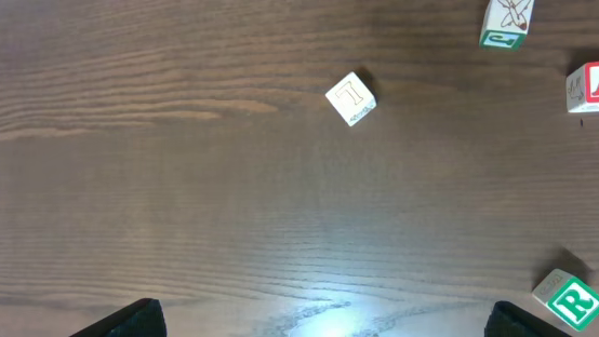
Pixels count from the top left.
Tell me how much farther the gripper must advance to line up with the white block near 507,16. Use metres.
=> Around 0.225 metres forward.
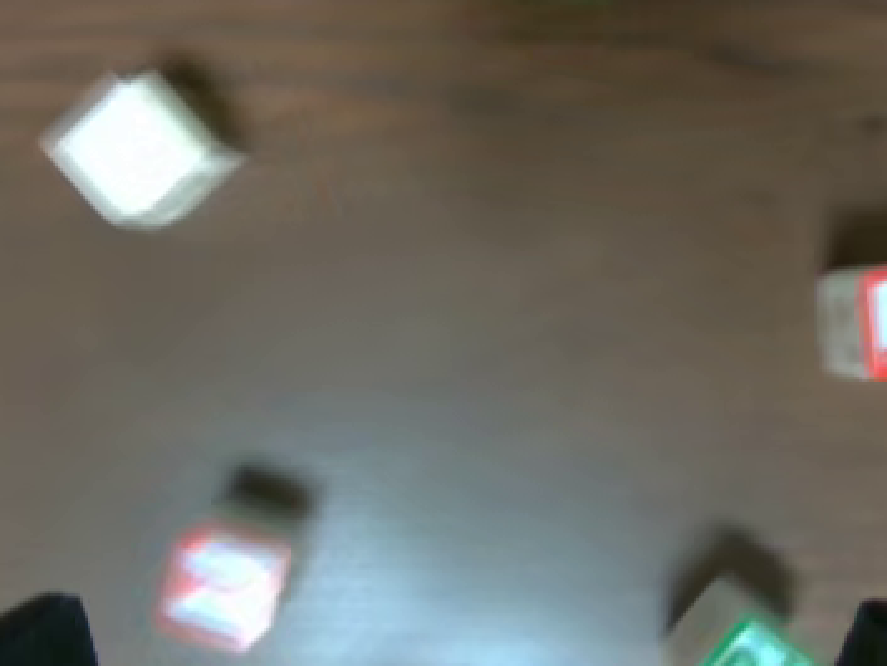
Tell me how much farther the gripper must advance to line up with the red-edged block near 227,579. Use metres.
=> Around 0.110 metres forward.
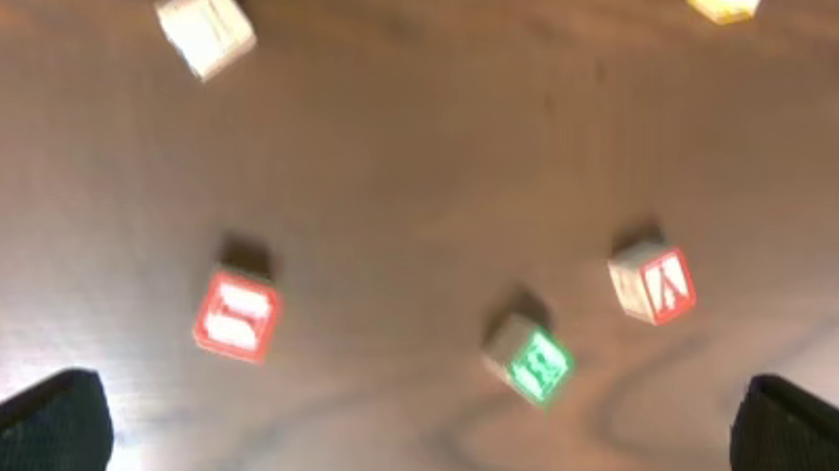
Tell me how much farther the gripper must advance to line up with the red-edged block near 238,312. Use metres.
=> Around 0.172 metres forward.
